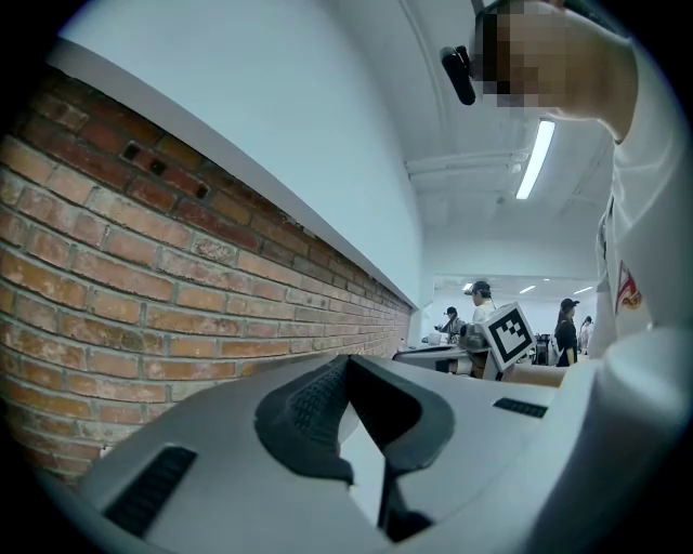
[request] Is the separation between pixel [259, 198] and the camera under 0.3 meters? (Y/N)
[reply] N
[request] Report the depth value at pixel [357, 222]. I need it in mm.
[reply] ~633 millimeters
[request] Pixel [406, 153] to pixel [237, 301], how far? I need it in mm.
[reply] ~2135 millimeters
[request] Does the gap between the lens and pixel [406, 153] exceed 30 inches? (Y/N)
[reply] Y
